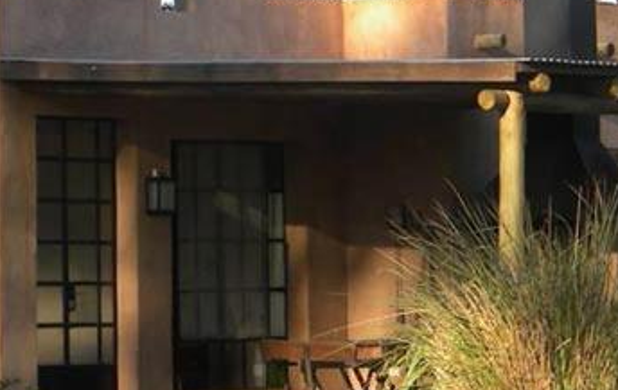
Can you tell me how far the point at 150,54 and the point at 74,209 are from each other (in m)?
1.06

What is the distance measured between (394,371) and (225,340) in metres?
3.63

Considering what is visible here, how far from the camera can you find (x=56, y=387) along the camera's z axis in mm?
14310

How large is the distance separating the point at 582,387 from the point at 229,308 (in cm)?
446

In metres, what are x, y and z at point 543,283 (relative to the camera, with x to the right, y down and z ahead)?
(1.12, 0.42, 11.35)

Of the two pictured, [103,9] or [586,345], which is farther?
[103,9]

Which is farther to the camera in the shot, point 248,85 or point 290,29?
point 290,29

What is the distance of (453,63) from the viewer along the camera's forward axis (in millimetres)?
12252

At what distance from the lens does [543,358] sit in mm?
11232

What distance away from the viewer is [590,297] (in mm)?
11380

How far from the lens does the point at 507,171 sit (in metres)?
12.1

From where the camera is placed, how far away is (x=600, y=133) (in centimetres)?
1652

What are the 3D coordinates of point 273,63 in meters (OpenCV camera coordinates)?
(-0.19, -0.71, 12.86)

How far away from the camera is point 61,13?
14.0 meters

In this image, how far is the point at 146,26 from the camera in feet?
47.8

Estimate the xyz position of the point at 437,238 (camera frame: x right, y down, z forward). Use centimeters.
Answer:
(72, 24, 1338)

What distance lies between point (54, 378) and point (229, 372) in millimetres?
1392

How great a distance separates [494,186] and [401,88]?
2370mm

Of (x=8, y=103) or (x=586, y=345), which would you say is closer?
(x=586, y=345)

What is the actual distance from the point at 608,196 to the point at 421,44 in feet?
6.47

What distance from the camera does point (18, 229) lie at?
13759 millimetres
